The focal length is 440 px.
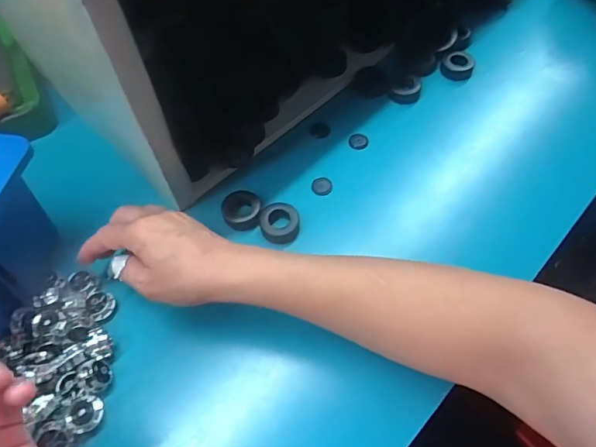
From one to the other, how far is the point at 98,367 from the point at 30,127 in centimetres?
30.1

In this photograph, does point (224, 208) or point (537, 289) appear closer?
point (537, 289)

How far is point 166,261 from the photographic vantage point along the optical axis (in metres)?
0.315

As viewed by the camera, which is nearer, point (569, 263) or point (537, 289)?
point (537, 289)

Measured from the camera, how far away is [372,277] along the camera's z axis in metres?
0.295

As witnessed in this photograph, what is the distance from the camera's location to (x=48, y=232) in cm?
40.9

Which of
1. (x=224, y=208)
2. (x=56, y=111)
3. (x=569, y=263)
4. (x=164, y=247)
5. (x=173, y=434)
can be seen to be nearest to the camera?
(x=164, y=247)

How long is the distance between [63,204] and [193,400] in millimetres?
293

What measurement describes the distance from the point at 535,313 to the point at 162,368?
11.16 inches

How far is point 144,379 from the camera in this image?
36.5 cm

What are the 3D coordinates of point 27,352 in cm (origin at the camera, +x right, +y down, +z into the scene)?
(-21.0, 10.0, 34.1)

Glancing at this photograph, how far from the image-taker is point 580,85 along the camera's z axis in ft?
2.180

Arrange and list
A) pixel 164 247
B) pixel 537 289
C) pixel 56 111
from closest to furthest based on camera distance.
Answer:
pixel 537 289
pixel 164 247
pixel 56 111

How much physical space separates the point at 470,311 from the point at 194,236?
199mm

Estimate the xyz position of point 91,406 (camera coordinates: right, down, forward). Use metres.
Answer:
(-0.152, 0.135, 0.325)

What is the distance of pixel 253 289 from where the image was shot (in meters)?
0.314

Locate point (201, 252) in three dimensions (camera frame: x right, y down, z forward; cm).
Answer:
(-7.0, 2.1, 32.0)

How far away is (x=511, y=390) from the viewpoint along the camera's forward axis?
27.5 cm

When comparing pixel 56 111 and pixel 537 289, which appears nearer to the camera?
pixel 537 289

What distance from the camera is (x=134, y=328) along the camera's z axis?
0.373 meters

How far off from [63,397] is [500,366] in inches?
12.18

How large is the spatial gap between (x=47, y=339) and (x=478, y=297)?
324mm

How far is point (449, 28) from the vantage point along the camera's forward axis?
584mm
